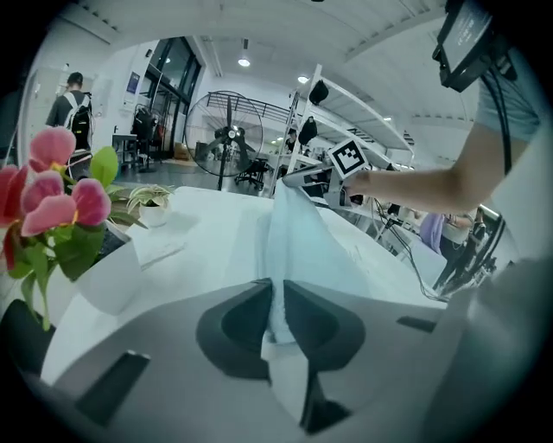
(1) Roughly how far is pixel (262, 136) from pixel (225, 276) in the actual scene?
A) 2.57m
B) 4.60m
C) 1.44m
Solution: C) 1.44m
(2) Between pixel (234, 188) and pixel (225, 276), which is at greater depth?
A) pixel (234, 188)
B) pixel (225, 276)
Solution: A) pixel (234, 188)
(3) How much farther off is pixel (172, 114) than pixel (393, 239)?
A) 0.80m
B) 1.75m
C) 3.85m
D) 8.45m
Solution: B) 1.75m
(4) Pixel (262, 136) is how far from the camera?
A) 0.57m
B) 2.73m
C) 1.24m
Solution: C) 1.24m
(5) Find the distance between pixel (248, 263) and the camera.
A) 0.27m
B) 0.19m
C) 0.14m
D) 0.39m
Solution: B) 0.19m
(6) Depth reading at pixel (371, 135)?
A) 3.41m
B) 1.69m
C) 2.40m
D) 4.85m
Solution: B) 1.69m
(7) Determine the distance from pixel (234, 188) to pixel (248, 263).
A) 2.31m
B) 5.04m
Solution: A) 2.31m
